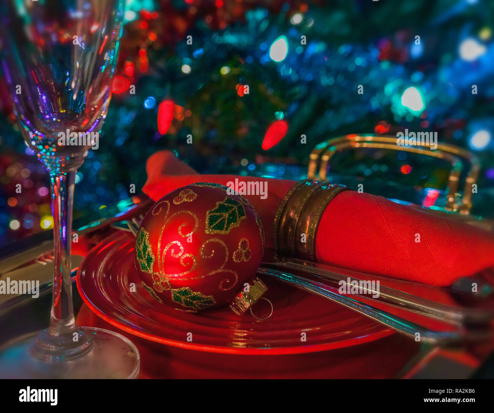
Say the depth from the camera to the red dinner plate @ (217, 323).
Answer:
Maybe 15 inches.
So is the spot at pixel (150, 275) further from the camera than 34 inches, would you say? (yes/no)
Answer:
no
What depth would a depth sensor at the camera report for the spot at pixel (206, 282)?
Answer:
Roughly 15 inches.
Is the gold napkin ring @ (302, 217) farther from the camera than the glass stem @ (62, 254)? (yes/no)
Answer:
yes
